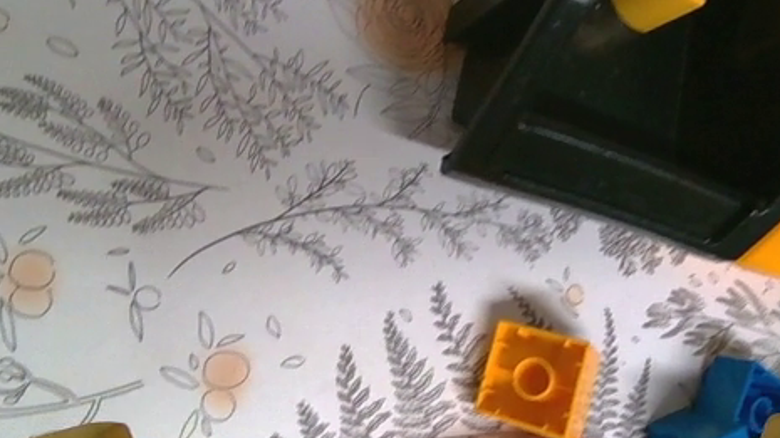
Looking at the gripper camera image, is the yellow square brick near (539, 376) wider than 2.3 in?
A. Yes
B. No
=> B. No
Which way sideways should the yellow square brick near (539, 376) move so that it sits halfway across the photo horizontally?
A. left
B. right
=> A. left
